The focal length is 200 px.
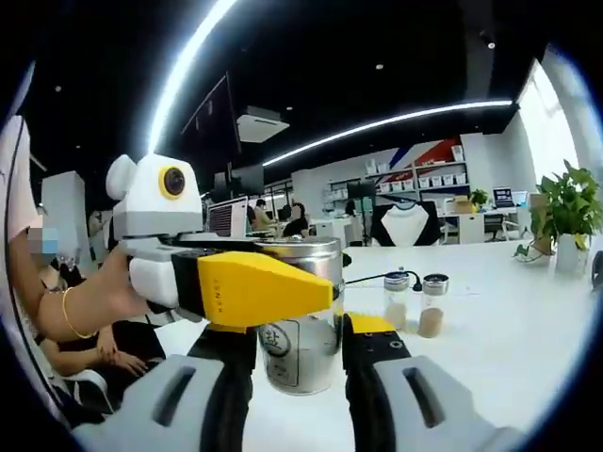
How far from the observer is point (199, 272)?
0.209ft

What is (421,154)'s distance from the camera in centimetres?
416.6

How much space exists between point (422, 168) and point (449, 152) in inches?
35.31

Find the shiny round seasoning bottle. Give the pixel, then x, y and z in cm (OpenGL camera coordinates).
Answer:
(303, 354), at (0.2, -6.1, -8.0)

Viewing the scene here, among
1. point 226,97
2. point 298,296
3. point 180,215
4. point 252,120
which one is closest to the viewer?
point 298,296

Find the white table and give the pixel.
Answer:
(509, 330)

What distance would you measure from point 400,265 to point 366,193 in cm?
326.8

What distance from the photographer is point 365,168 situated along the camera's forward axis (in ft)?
17.207

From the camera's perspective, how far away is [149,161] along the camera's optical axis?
4.29 inches

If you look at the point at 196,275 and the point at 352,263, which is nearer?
the point at 196,275

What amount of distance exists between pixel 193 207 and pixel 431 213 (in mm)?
1269

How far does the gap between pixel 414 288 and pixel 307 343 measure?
560 mm

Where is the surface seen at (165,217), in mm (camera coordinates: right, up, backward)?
(-97, 6, -122)

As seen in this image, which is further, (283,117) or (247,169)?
(283,117)

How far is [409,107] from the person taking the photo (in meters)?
2.909

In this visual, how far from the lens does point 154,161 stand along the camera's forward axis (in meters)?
0.113

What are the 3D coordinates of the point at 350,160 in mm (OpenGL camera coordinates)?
(1494, 1890, -5437)

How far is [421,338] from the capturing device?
0.290 metres

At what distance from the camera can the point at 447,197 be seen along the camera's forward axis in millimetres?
3697
